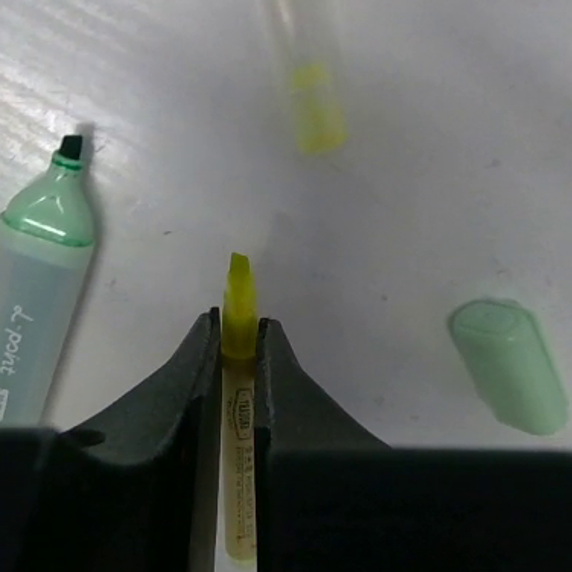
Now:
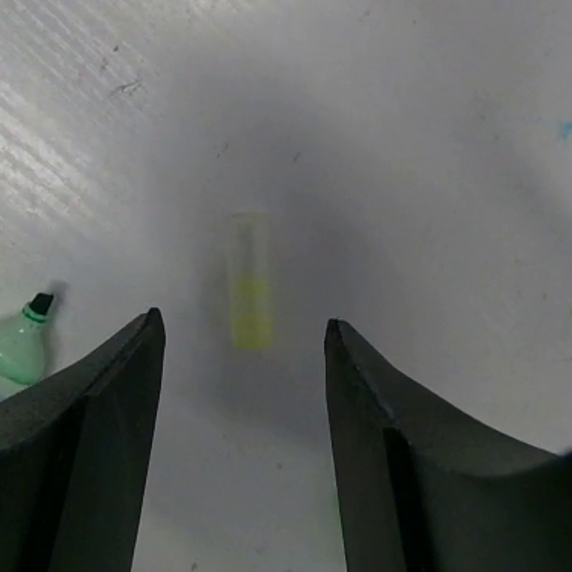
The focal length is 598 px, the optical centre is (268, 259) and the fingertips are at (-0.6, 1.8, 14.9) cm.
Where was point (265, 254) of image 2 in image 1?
[319, 32]
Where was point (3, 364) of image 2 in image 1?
[47, 230]
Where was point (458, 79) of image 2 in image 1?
out of view
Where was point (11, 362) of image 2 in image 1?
[55, 226]
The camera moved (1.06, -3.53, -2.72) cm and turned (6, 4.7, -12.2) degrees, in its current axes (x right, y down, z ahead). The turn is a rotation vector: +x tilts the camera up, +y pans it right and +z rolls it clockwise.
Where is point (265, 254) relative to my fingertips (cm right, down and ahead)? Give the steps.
Same point in image 1: (319, 32)
Lens distortion: small
With the camera's turn undone = (319, 32) rotated by (-6, -4.7, 12.2) degrees = (308, 112)
Parallax in y = 112 - 254 = -142 px
Pixels from centre = 112 - 259 = -147 px
Depth = (focal length × move down - pixels from centre × move ahead) / parallax = (598 × (-3.53) - (-147) × (-2.72)) / (-142) = (-2110.94 - 399.84) / (-142) = -2510.78 / (-142) = 17.7 cm
Right of the camera = (x - centre x) × depth / focal length = (265 - 268) × 17.7 / 598 = -0.1 cm
Down from the camera = (y - centre y) × depth / focal length = (254 - 259) × 17.7 / 598 = -0.1 cm
From the fingertips = (right, down, depth) - fingertips = (-0.1, -0.1, 17.7) - (-0.6, 1.8, 14.9) = (0.5, -1.9, 2.8) cm
Between the fingers? no
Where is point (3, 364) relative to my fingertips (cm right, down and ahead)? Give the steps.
Same point in image 1: (47, 230)
Lens distortion: small
With the camera's turn undone = (47, 230) rotated by (-6, -4.7, 12.2) degrees = (-4, 240)
Parallax in y = 240 - 364 = -124 px
Pixels from centre = 240 - 259 = -19 px
Depth = (focal length × move down - pixels from centre × move ahead) / parallax = (598 × (-3.53) - (-19) × (-2.72)) / (-124) = (-2110.94 - 51.68) / (-124) = -2162.62 / (-124) = 17.4 cm
Right of the camera = (x - centre x) × depth / focal length = (3 - 268) × 17.4 / 598 = -7.7 cm
Down from the camera = (y - centre y) × depth / focal length = (364 - 259) × 17.4 / 598 = 3.1 cm
From the fingertips = (right, down, depth) - fingertips = (-7.7, 3.1, 17.4) - (-0.6, 1.8, 14.9) = (-7.1, 1.3, 2.5) cm
Between the fingers? no
